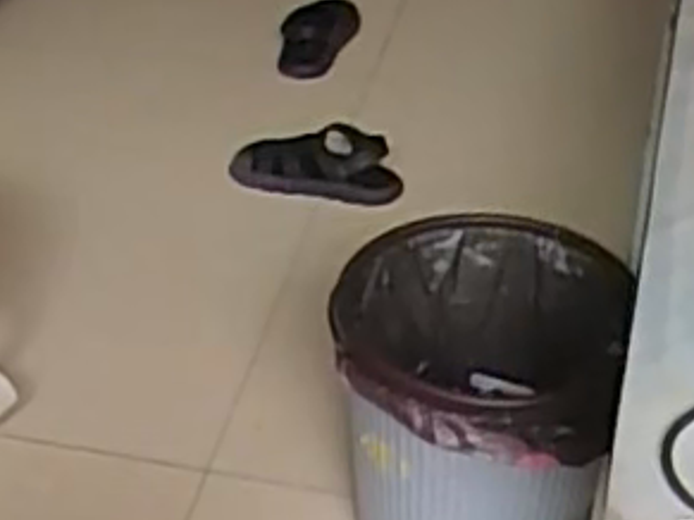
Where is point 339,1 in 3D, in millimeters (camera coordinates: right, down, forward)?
(-12, -394, 2041)

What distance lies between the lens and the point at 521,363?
1219 millimetres

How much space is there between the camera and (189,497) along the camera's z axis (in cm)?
124.9

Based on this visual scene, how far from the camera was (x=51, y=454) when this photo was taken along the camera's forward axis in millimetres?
1313

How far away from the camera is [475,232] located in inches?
45.56

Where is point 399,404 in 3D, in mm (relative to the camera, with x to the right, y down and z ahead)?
(38, 107, 993)

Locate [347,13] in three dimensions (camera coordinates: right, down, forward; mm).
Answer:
(-1, -375, 2033)

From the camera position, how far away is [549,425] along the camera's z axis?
98.0cm

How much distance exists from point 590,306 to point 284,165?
598 mm

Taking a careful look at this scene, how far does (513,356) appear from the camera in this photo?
1216 mm

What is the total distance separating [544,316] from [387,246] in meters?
0.159

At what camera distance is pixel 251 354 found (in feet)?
5.124

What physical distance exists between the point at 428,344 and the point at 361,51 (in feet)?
2.949

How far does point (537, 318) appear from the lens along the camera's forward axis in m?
1.188

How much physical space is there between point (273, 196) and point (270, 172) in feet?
0.168

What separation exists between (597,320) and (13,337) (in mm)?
627

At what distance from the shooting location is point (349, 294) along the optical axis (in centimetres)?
111.3

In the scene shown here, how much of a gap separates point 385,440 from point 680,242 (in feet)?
0.906
